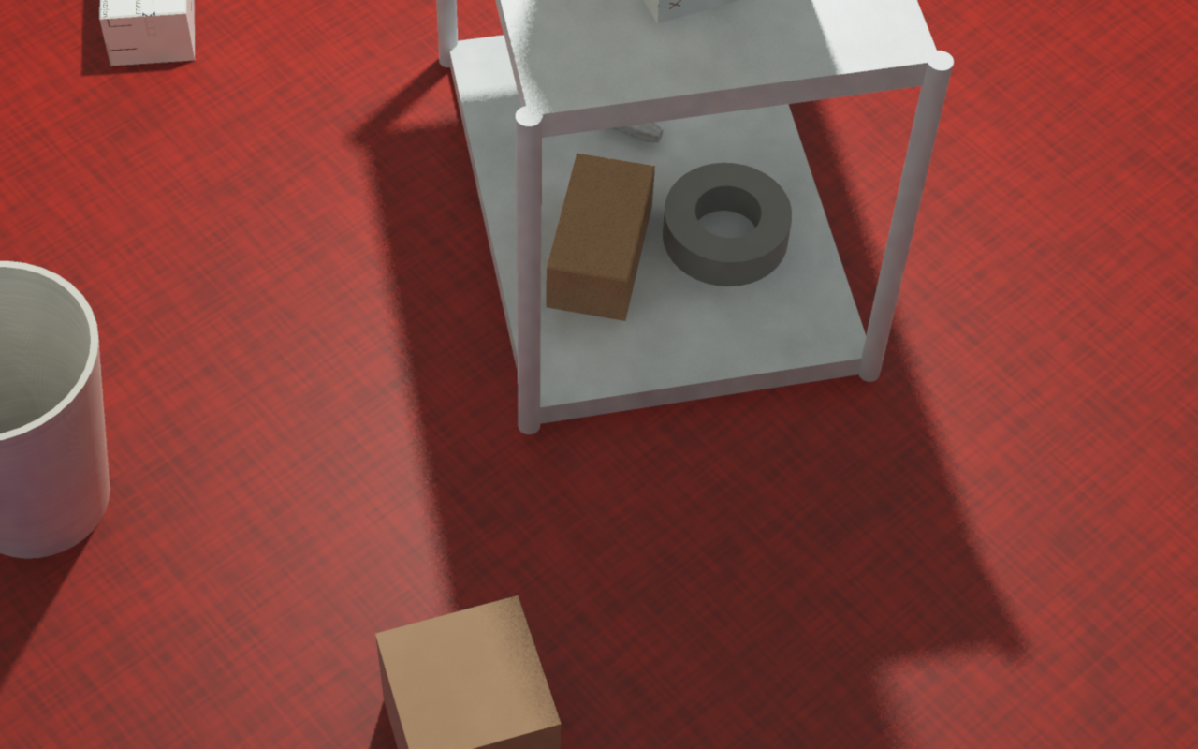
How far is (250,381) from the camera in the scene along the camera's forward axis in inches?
39.56

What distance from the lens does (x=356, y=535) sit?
95.9 cm

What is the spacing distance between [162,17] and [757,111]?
307mm

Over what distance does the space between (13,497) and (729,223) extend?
0.367 m

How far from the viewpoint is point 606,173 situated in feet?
3.357

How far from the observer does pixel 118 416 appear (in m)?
0.992

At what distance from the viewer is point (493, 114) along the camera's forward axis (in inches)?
42.72

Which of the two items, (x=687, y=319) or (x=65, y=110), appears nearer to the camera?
(x=687, y=319)

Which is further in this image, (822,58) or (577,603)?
(577,603)

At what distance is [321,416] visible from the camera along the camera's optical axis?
3.264ft

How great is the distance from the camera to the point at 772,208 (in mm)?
1031

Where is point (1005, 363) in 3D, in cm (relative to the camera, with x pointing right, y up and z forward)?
(19.4, 0.5, 102.2)

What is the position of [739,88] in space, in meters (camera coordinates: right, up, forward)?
(0.055, 0.111, 0.829)

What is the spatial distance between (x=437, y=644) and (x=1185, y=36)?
1.825 feet

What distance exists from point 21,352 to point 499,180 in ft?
0.833

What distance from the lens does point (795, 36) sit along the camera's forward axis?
845 millimetres

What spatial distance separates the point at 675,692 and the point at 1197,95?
1.469ft

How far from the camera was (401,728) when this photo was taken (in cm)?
85.2

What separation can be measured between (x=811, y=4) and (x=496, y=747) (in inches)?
12.62

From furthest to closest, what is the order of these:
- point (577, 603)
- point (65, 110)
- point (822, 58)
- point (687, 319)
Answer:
point (65, 110) > point (687, 319) > point (577, 603) > point (822, 58)

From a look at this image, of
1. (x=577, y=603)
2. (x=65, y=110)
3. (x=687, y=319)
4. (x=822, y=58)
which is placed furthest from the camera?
(x=65, y=110)

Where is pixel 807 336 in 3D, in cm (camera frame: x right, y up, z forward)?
(9.8, 1.8, 101.1)

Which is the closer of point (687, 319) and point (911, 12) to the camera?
point (911, 12)
